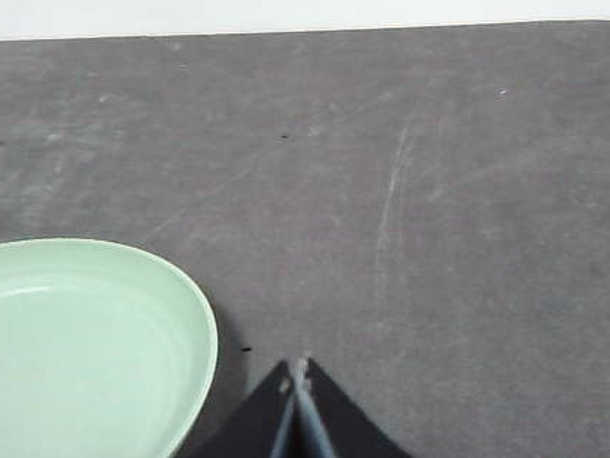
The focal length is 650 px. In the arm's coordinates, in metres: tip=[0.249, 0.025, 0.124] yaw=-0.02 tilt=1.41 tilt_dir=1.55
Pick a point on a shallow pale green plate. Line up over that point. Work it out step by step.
Shallow pale green plate: pixel (32, 368)
Spot straight below the gripper: below the picture
Offset right in the picture ~ -0.122 m
Offset up in the picture ~ 0.130 m
Picture right, in the arm's axes = (cos(yaw), sin(yaw)) = (cos(-0.02), sin(-0.02)) = (1.000, -0.020)
Picture up, in the arm's axes = (-sin(yaw), cos(yaw)) = (0.020, 1.000)
Move = offset right * picture right + offset up * picture up = -0.122 * (1.000, -0.020) + 0.130 * (0.020, 1.000) = (-0.119, 0.132) m
Goal = tip + move = (0.249, 0.025) + (-0.119, 0.132) = (0.130, 0.157) m
Distance to move = sqrt((-0.119)**2 + 0.132**2) = 0.178 m
Lined up before moving (within 0.02 m)? 0.178 >= 0.02, so no
